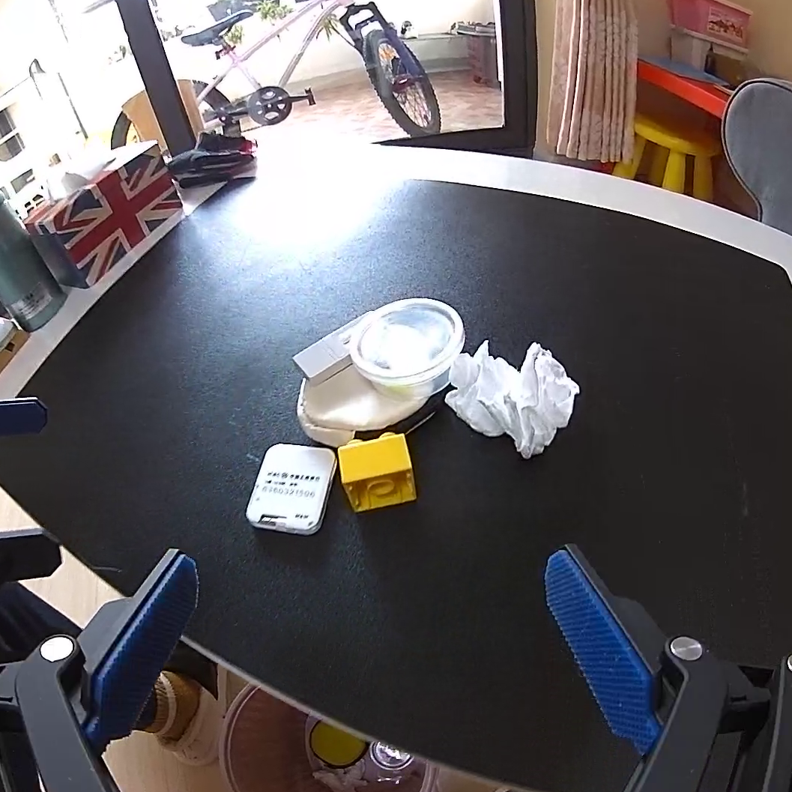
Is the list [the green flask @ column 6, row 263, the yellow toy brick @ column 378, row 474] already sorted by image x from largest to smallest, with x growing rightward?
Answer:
no
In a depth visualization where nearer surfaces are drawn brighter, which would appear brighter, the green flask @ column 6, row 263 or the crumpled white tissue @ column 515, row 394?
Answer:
the crumpled white tissue
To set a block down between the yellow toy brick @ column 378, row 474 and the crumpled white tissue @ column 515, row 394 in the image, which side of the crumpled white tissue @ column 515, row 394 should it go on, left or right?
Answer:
left
